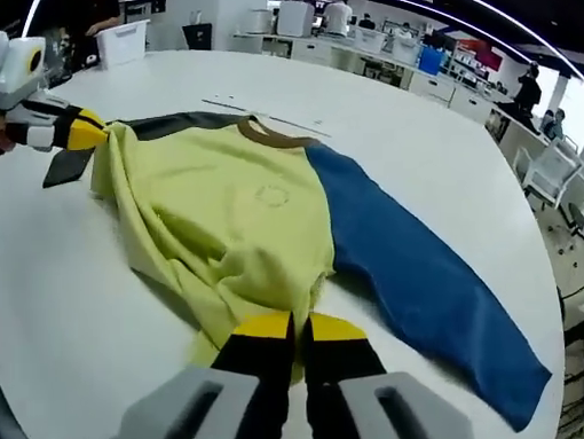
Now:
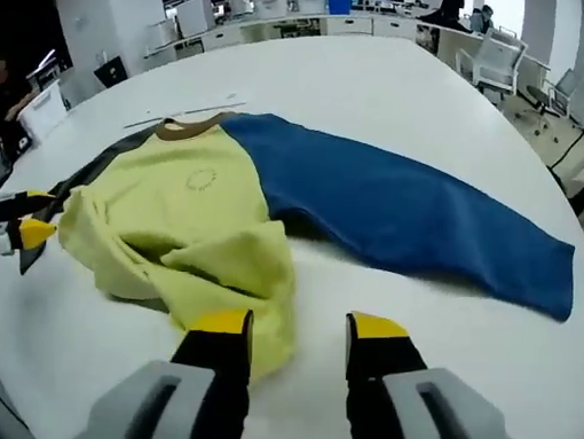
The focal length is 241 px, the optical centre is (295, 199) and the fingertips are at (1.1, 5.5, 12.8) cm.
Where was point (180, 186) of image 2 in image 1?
[249, 192]
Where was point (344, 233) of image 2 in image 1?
[386, 301]
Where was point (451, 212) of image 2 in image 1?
[472, 312]
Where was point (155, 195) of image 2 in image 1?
[221, 189]
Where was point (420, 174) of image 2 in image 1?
[460, 271]
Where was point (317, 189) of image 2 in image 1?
[377, 254]
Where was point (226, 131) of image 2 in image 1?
[308, 157]
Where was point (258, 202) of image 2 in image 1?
[326, 246]
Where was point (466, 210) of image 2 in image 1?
[483, 314]
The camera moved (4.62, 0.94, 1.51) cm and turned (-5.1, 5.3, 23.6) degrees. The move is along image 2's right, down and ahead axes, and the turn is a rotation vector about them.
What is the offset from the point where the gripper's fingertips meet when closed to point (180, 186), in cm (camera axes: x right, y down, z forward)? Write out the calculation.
Match in image 1: (249, 192)
Lens distortion: too large to triangulate
Depth by eye ≈ 22.8 cm
Right of the camera ≈ -11.9 cm
Down from the camera ≈ -1.4 cm
Offset = (right, down, depth) − fingertips = (-11.9, -1.4, 22.8) − (1.1, 5.5, 12.8) = (-13.0, -6.9, 10.0) cm
Is that point where the fingertips would close? no
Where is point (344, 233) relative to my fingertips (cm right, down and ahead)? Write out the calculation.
Match in image 1: (386, 301)
Lens distortion: too large to triangulate
Depth by eye ≈ 16.9 cm
Right of the camera = (x − centre x) × depth / focal length = (344 − 295) × 16.9 / 241 = 3.4 cm
Down from the camera = (y − centre y) × depth / focal length = (233 − 199) × 16.9 / 241 = 2.4 cm
Offset = (right, down, depth) − fingertips = (3.4, 2.4, 16.9) − (1.1, 5.5, 12.8) = (2.3, -3.1, 4.1) cm
Is that point where the fingertips would close? no
